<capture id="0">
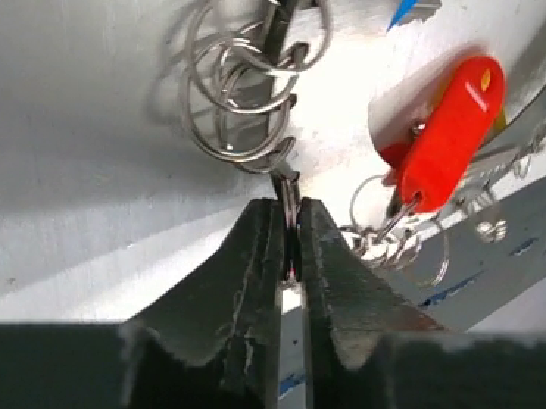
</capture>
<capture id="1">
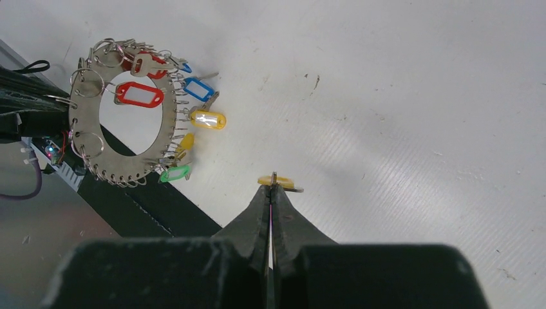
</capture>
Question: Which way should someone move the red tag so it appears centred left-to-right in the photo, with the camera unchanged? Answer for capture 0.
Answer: left

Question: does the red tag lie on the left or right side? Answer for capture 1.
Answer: left

